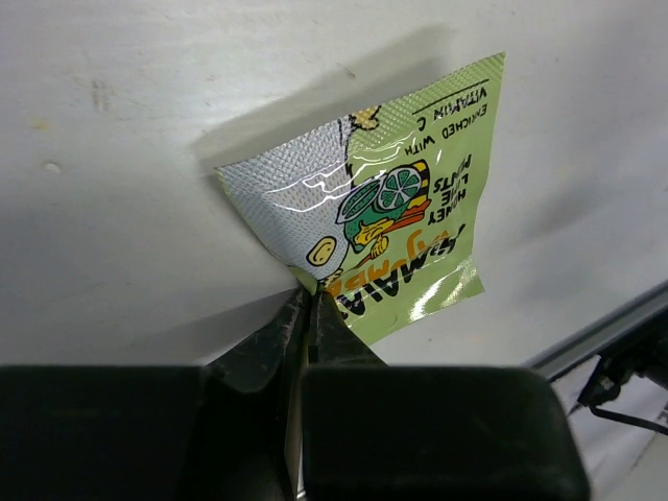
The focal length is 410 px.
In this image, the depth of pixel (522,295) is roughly two hundred thirty-six millimetres.
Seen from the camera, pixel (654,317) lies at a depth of three hundred seventy-five millimetres.
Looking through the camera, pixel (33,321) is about one hundred five millimetres away.
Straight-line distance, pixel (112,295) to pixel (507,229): one hundred seventy-one millimetres.
